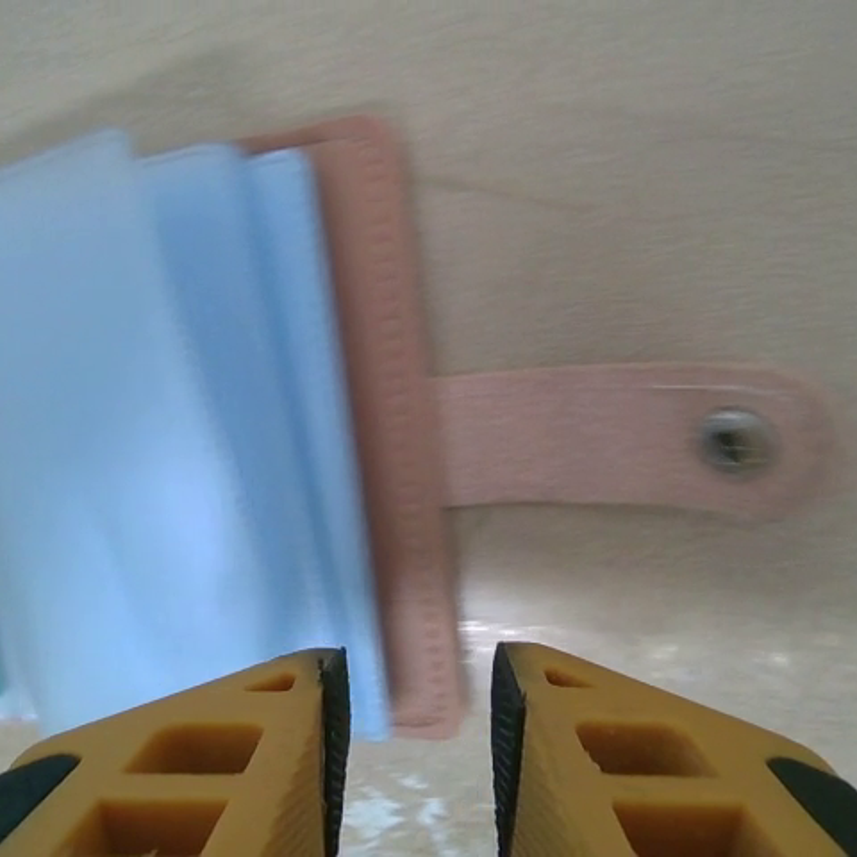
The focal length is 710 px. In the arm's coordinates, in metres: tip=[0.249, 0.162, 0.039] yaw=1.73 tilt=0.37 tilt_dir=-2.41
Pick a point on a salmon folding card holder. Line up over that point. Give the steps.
Salmon folding card holder: at (388, 357)
Going straight down, the gripper lands at: (456, 596)
Error right in the picture ≈ -0.012 m
Error up in the picture ≈ 0.040 m
Picture right, in the arm's axes = (cos(yaw), sin(yaw)) = (cos(1.73), sin(1.73)) = (-0.159, 0.987)
Picture up, in the arm's axes = (-sin(yaw), cos(yaw)) = (-0.987, -0.159)
Move = error right · picture right + error up · picture up = -0.012 · (-0.159, 0.987) + 0.040 · (-0.987, -0.159) = (-0.038, -0.018) m
New position = tip + move = (0.249, 0.162) + (-0.038, -0.018) = (0.211, 0.144) m
Distance to move = √((-0.038)² + (-0.018)²) = 0.042 m
Lined up to begin with (within 0.02 m)? 0.042 ≥ 0.02, so no
